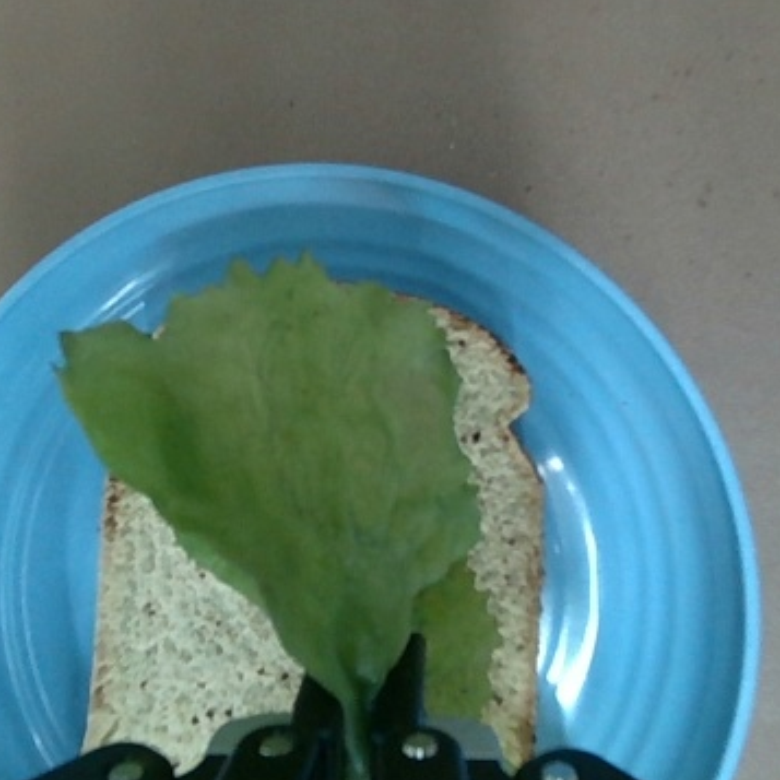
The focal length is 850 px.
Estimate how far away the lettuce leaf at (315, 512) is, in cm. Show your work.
Actual span ~ 7.2 cm
Endpoints: (220, 287), (384, 673)
Span in pixels = sqrt((384 - 220)**2 + (673 - 287)**2) = 419 px
Depth = focal length * actual span / span in pixels = 850 * 7.2 / 419 = 14.6 cm
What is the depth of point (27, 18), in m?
0.223
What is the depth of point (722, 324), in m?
0.208
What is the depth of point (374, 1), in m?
0.217
